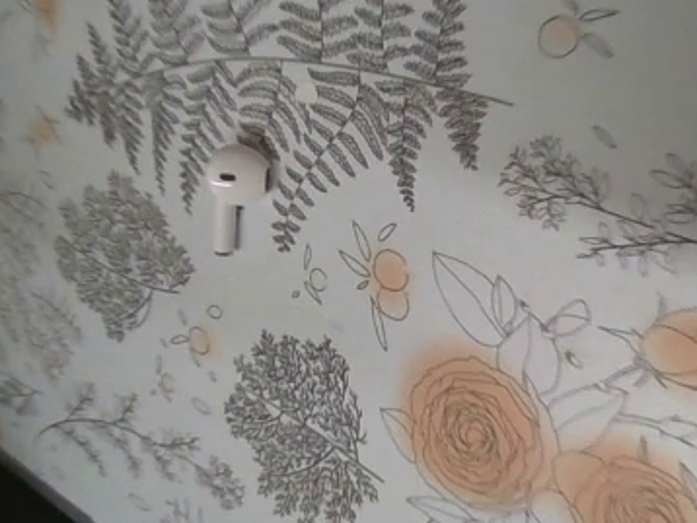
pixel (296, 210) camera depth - 201 mm
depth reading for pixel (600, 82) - 142 mm
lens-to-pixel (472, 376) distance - 174 mm
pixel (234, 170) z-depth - 203 mm
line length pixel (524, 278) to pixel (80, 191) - 167 mm
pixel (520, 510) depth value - 172 mm
